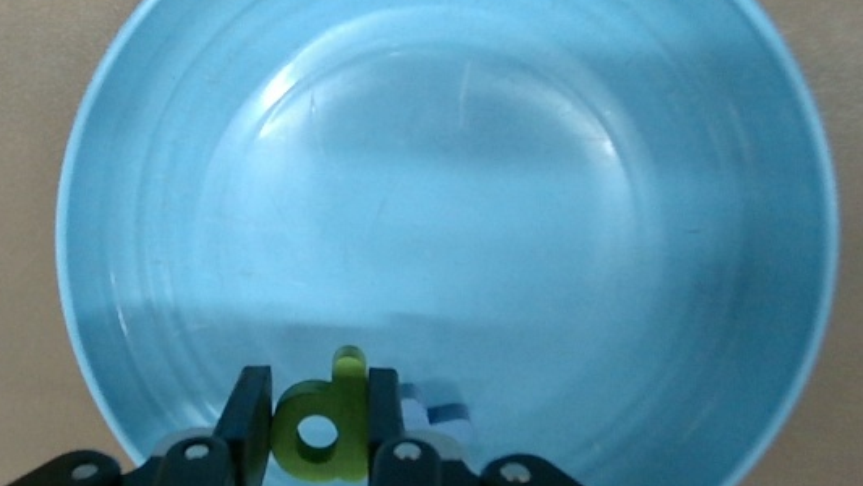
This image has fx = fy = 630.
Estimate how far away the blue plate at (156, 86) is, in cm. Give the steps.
Real span ≈ 19.1 cm
Opposite edges: (75, 125), (835, 239)
Span in the image = √((835 - 75)² + (239 - 125)²) = 769 px
Distance = focal length × real span / span in the image = 630 × 19.1 / 769 = 15.6 cm
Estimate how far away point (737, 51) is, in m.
0.151
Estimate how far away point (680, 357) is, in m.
0.180
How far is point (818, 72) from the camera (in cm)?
17.2
